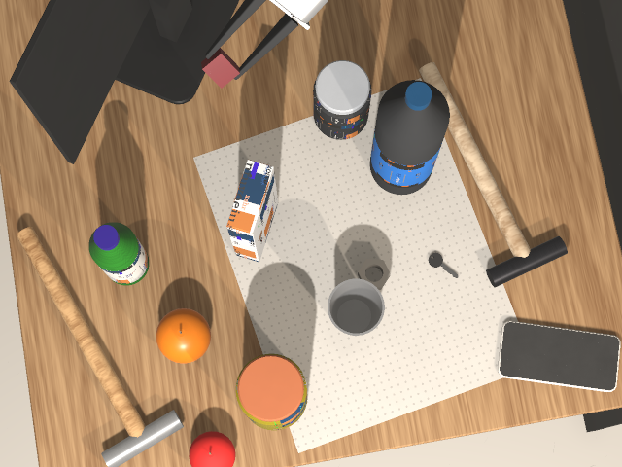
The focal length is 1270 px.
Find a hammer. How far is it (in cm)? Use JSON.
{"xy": [494, 197], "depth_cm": 173.8}
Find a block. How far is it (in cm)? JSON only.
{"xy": [221, 68], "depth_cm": 157.3}
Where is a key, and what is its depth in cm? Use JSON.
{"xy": [439, 263], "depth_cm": 174.1}
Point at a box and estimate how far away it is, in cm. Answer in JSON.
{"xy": [253, 210], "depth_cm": 156.2}
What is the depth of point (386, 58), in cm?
180.7
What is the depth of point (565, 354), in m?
1.710
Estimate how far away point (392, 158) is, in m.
1.602
